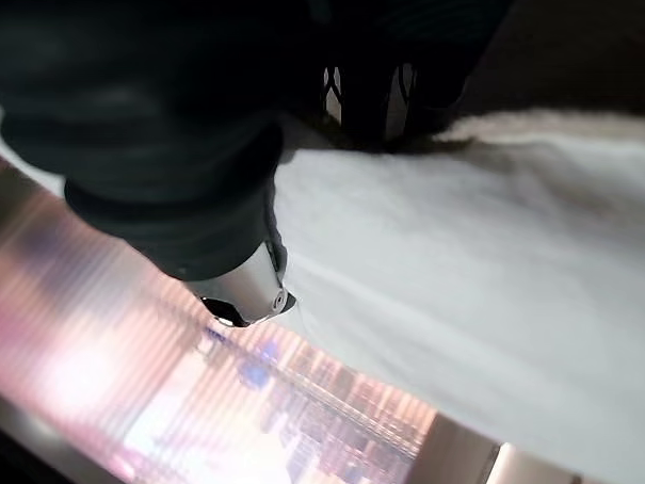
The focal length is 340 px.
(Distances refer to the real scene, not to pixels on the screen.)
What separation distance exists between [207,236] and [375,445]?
1.186m

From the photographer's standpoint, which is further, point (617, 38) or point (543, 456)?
point (543, 456)

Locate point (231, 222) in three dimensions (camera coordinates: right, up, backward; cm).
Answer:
(-2.7, 0.6, -9.8)

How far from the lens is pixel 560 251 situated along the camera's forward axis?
81 millimetres

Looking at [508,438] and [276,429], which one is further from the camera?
[276,429]

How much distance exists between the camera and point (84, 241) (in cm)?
129.4

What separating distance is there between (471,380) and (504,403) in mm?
14

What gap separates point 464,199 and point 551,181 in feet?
0.059

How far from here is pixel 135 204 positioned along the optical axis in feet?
0.280

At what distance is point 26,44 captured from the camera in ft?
0.176

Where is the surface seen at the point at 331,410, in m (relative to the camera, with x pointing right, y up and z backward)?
(0.029, -0.574, -1.109)

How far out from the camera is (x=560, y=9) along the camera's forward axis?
0.270ft

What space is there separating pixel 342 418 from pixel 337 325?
1.105 metres

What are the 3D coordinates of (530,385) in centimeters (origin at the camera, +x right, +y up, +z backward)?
(6.6, -4.6, -10.6)

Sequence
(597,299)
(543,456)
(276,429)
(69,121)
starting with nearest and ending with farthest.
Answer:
1. (69,121)
2. (597,299)
3. (543,456)
4. (276,429)

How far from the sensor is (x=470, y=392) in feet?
0.395

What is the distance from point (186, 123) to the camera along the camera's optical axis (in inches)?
2.75

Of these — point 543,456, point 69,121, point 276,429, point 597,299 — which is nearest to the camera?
point 69,121

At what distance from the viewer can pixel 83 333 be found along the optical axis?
1128 millimetres

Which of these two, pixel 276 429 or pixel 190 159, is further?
pixel 276 429

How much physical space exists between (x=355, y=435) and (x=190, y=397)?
1.846 ft

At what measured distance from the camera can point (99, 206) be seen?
8.7 centimetres
